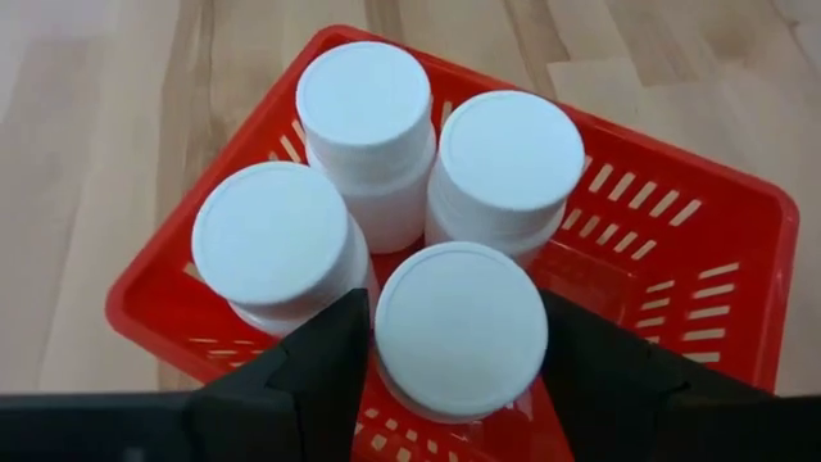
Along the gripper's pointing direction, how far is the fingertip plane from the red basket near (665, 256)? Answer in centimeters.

~4 centimeters

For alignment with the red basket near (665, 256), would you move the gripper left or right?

Right

